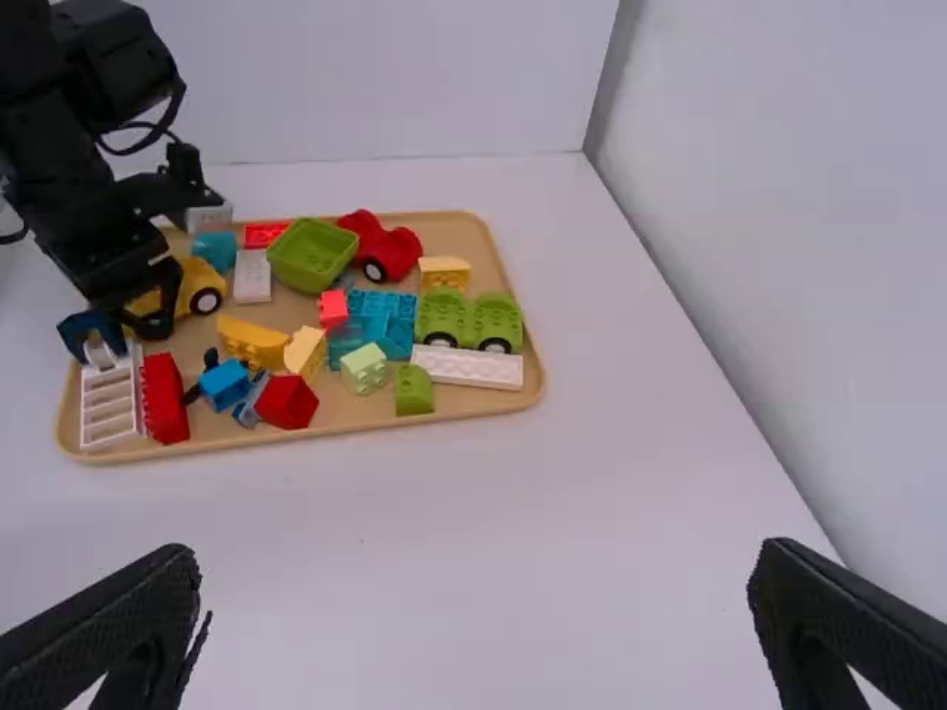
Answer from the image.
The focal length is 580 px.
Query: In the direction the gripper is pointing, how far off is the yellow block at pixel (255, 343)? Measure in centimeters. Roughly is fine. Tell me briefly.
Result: Roughly 35 centimetres.
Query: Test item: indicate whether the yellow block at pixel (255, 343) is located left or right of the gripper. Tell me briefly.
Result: The yellow block at pixel (255, 343)? left.
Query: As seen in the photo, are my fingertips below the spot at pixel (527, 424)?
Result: Yes.
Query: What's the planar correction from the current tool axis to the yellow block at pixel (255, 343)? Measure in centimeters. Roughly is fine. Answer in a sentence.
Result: Move 18 centimetres left and 11 centimetres down.
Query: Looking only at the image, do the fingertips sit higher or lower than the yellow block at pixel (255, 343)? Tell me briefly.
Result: The fingertips are lower in the image.
